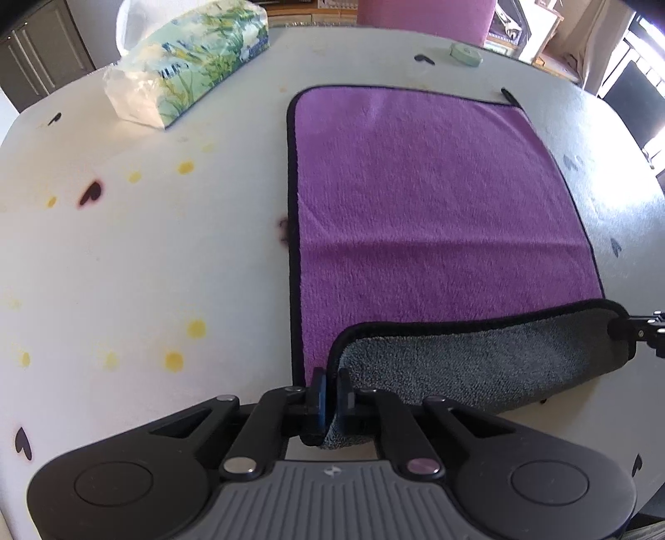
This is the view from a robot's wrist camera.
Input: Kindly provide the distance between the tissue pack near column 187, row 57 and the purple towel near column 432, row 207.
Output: 9.9 inches
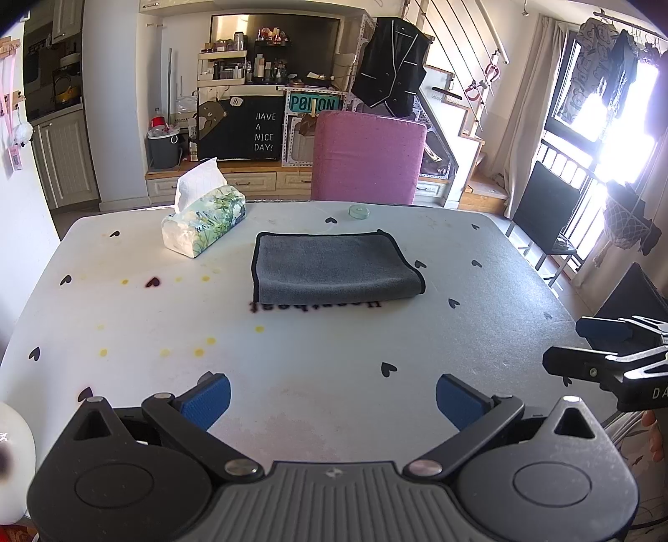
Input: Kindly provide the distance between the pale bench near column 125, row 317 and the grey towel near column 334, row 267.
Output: 14.8 inches
